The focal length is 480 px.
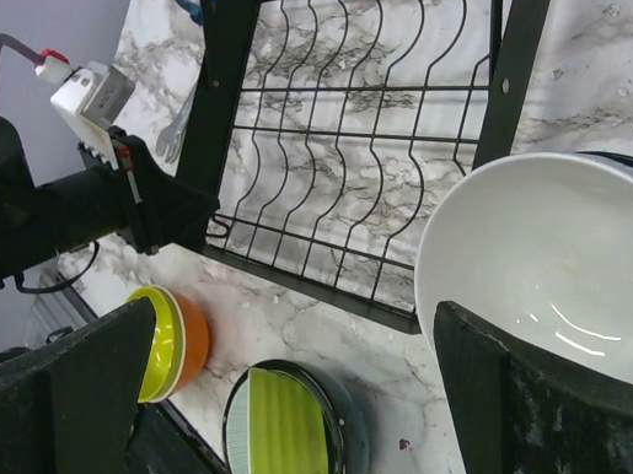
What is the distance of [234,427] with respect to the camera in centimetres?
37.6

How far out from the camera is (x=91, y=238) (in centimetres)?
38.2

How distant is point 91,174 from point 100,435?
0.31 meters

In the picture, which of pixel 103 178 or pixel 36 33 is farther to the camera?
pixel 36 33

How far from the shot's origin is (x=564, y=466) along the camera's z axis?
72mm

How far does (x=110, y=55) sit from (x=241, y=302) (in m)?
0.53

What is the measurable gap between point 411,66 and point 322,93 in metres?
0.09

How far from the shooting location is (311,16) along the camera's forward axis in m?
0.47

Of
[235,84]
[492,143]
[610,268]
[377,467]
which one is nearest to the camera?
[610,268]

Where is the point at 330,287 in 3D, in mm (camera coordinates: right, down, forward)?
(11, 44, 413)

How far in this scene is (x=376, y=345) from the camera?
1.237 ft

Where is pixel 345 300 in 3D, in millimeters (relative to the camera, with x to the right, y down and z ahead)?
(24, 52, 396)

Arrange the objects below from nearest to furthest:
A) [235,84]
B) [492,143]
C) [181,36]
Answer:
[492,143] → [235,84] → [181,36]

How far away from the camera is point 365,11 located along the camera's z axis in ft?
1.39

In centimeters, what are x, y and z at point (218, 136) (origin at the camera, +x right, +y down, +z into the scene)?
(-10.5, -10.6, 51.3)

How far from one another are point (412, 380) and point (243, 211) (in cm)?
24.3

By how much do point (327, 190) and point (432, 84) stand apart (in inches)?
4.86

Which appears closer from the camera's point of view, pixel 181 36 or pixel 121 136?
pixel 121 136

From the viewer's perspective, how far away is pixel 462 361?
0.394ft

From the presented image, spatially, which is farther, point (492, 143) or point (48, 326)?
point (48, 326)

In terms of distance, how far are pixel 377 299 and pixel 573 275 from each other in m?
0.17

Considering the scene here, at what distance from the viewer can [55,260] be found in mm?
799

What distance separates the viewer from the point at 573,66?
0.31 m
